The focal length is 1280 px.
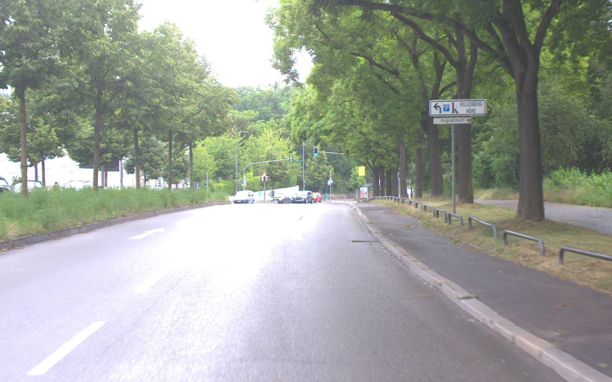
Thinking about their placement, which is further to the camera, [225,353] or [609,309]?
[609,309]

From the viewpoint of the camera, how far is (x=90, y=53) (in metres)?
31.0

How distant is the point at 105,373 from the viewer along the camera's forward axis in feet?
29.8

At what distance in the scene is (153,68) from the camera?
37.5 meters

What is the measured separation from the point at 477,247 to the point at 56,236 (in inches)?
345

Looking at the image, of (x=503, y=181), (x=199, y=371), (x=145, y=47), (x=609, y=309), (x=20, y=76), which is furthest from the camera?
(x=503, y=181)

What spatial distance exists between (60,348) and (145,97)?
28775 millimetres

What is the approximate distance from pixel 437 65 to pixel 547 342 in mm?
41972

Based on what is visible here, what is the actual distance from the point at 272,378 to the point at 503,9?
48.6 feet

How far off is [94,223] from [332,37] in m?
19.0

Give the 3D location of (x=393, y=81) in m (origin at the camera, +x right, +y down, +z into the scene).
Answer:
(3.19, -4.01, 47.04)

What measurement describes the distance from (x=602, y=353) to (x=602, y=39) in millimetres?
25684

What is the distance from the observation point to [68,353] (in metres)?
10.1

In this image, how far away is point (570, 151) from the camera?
5339 cm

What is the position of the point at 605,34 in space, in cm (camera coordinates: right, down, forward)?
(763, -397, 3273)

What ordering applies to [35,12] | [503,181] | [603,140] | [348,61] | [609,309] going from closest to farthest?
[609,309]
[35,12]
[348,61]
[603,140]
[503,181]

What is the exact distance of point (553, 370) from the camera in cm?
960

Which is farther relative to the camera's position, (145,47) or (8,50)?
(145,47)

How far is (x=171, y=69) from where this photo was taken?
1565 inches

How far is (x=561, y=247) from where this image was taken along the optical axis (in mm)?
18441

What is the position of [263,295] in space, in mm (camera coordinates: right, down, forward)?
(-497, 1203, 14860)

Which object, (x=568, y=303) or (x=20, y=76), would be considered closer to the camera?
(x=568, y=303)

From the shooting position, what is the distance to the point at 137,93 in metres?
40.2
